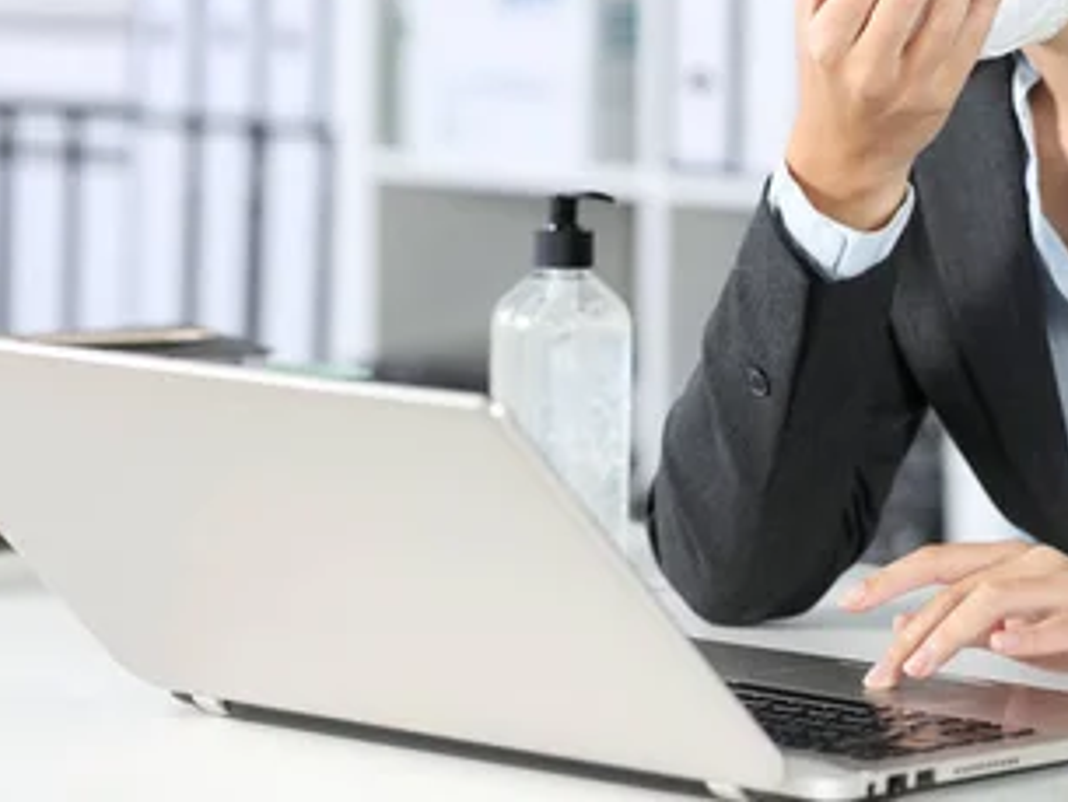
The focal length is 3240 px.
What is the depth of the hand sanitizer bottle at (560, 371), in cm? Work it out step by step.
Endpoints: (610, 196), (610, 535)
Real span ≈ 17.2 cm
Span in the image = 535 - 196 = 339 px
Distance = focal length × real span / span in the image = 3240 × 17.2 / 339 = 164.4 cm
